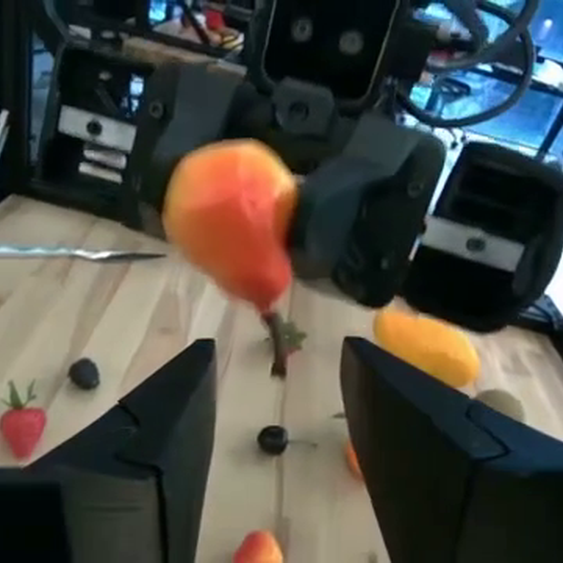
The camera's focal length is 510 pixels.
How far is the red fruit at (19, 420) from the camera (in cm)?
33.3
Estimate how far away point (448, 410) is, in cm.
7.2
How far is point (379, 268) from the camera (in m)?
0.16
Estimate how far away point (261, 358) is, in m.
0.50
